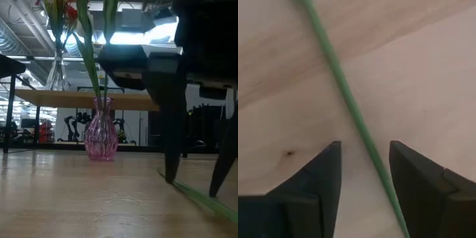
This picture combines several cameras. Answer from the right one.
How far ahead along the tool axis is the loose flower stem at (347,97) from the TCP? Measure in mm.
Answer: 8 millimeters
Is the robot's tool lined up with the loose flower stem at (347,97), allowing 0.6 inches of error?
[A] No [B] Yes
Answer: A
